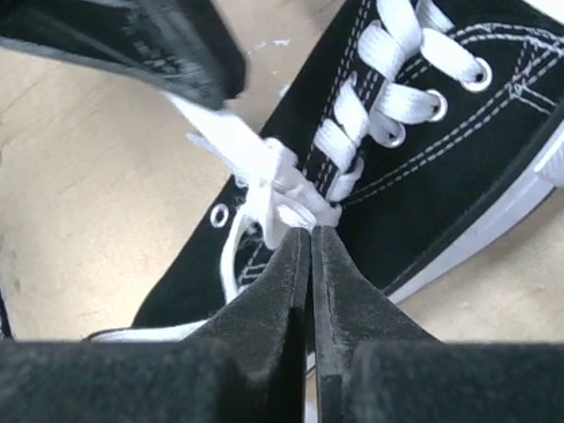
In this image, pixel (x=34, y=146) is behind pixel (x=438, y=181) by roughly 19.1 cm.
The camera sees the tongue seen at (x=411, y=73) at a depth of 17.1 cm.
Pixel (x=144, y=6) lies at roughly 14.7 cm from the camera.
Between pixel (x=131, y=230) and the tongue seen at (x=411, y=73), the distance is 17.5 cm.
